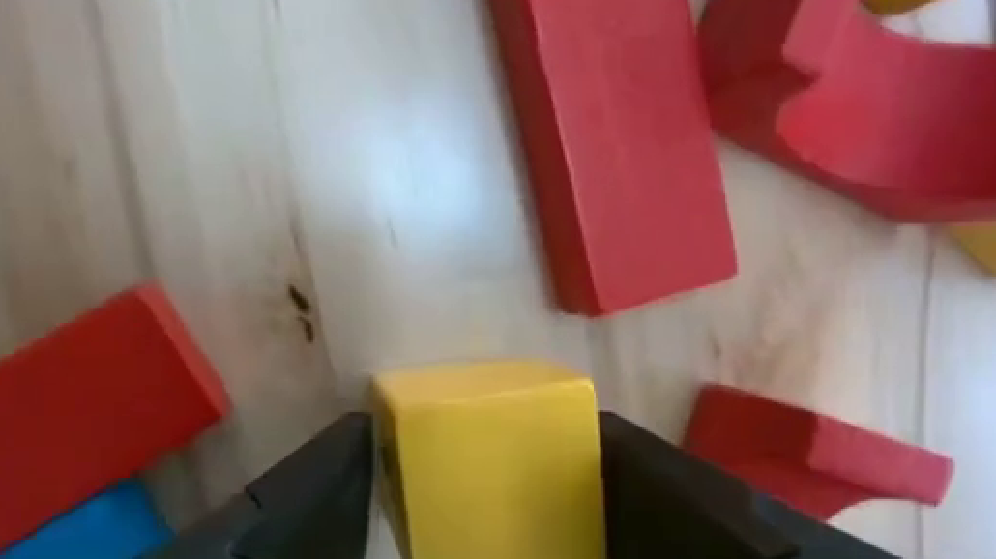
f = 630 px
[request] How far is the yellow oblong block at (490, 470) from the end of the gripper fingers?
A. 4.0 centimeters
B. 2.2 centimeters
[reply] B
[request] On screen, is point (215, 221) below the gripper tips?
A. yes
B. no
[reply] B
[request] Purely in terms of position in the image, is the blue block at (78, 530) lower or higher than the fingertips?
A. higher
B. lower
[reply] B
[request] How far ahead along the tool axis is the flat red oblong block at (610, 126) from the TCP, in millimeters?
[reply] 14 millimeters.
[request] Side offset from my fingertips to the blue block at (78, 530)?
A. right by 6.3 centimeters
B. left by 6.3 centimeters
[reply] B
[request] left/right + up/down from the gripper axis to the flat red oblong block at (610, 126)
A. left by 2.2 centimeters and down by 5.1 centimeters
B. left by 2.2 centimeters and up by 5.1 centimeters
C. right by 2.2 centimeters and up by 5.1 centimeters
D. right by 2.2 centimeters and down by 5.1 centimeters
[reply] C
